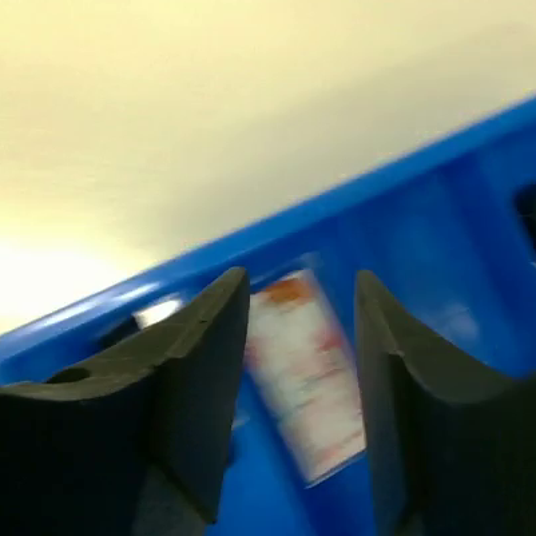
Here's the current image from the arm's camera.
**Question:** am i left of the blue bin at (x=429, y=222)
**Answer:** yes

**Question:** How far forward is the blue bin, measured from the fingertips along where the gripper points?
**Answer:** 127 millimetres

